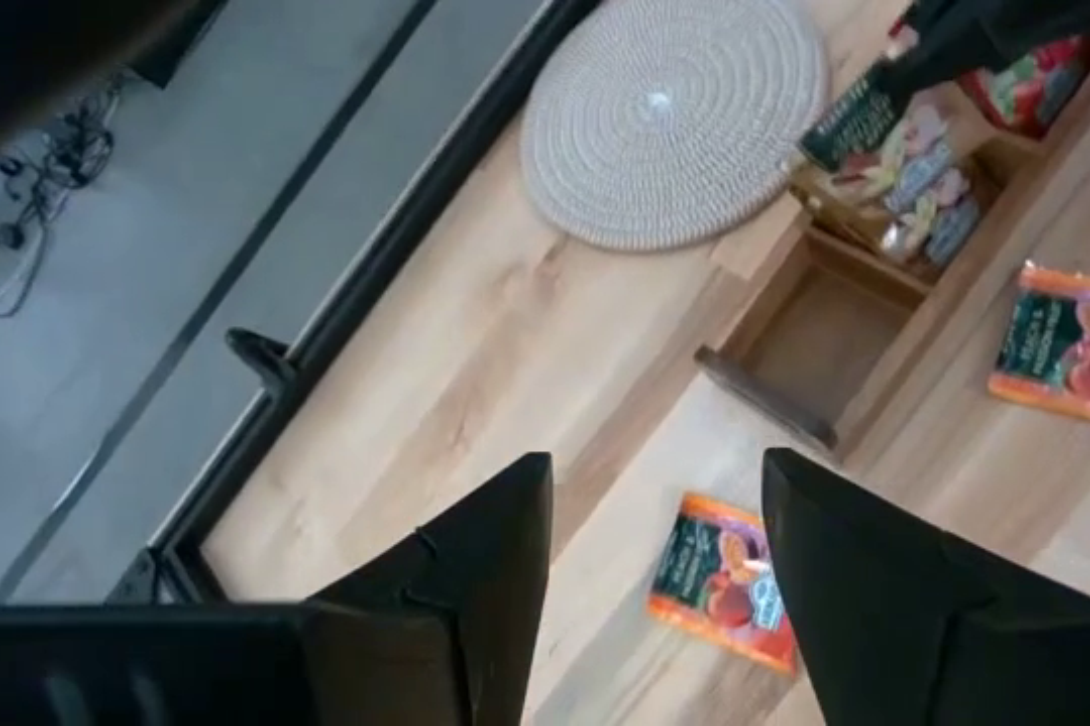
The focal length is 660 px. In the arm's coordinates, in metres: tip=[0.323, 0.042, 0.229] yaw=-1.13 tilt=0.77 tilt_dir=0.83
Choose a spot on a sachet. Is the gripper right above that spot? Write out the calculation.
Sachet: at (891, 164)
Going straight down, the gripper lands at: (789, 566)
Error right in the image: about 0.065 m
Error up in the image: about 0.161 m
Image right, in the arm's axes = (cos(yaw), sin(yaw)) = (cos(-1.13), sin(-1.13)) = (0.427, -0.904)
Image up, in the arm's axes = (-sin(yaw), cos(yaw)) = (0.904, 0.427)
Move = error right * image right + error up * image up = 0.065 * (0.427, -0.904) + 0.161 * (0.904, 0.427) = (0.173, 0.010) m
New position = tip + move = (0.323, 0.042) + (0.173, 0.010) = (0.496, 0.052) m
Length of the move = sqrt(0.173^2 + 0.010^2) = 0.173 m
Lined up (within 0.02 m)? 0.173 >= 0.02, so no
